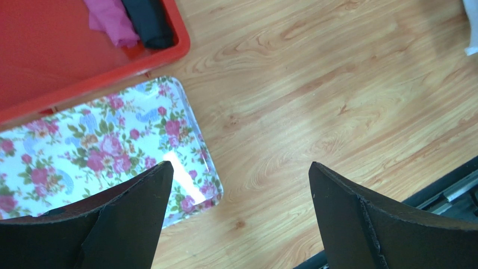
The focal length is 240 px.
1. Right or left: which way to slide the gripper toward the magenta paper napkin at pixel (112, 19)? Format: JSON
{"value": "left"}
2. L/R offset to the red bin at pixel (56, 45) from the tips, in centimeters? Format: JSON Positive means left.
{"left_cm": 27.3}
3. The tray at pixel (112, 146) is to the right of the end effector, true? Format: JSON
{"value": false}
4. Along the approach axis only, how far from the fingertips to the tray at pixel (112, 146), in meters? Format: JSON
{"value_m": 0.141}
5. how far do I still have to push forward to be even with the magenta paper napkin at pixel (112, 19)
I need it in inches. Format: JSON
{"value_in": 9.9}
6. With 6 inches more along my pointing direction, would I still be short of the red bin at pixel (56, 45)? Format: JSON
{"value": true}
